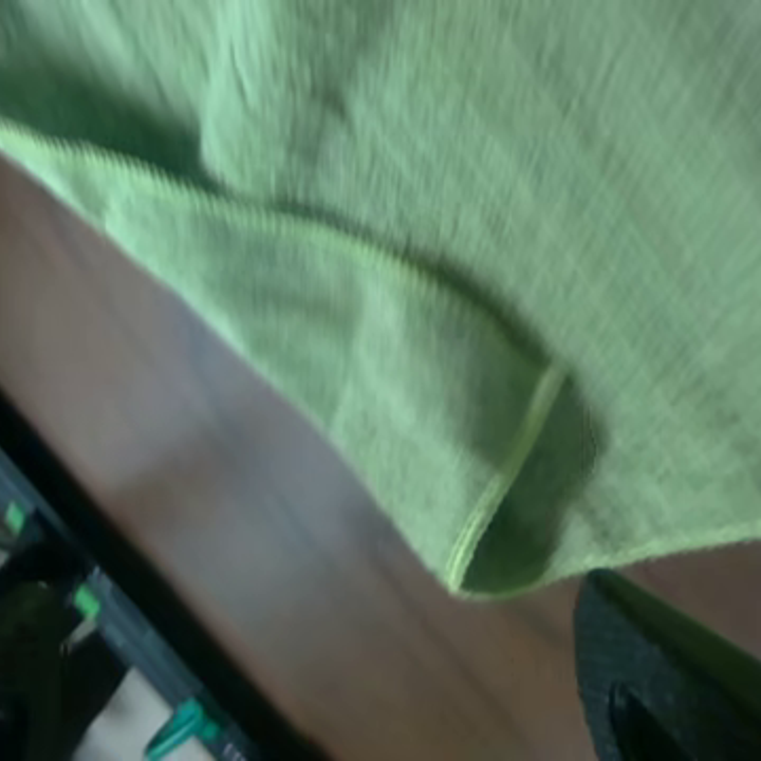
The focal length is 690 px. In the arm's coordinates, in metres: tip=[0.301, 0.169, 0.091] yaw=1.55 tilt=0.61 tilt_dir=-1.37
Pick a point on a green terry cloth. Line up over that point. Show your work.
Green terry cloth: pixel (573, 233)
Going straight down, the gripper lands at: (549, 328)
Error right in the image ≈ 0.001 m
Error up in the image ≈ 0.025 m
Image right, in the arm's axes = (cos(yaw), sin(yaw)) = (cos(1.55), sin(1.55)) = (0.021, 1.000)
Image up, in the arm's axes = (-sin(yaw), cos(yaw)) = (-1.000, 0.021)
Move = error right × image right + error up × image up = 0.001 × (0.021, 1.000) + 0.025 × (-1.000, 0.021) = (-0.025, 0.002) m
Target = tip + move = (0.301, 0.169) + (-0.025, 0.002) = (0.276, 0.171) m
Distance to move = √((-0.025)² + 0.002²) = 0.025 m
Lined up before the move (within 0.02 m)? 0.025 ≥ 0.02, so no
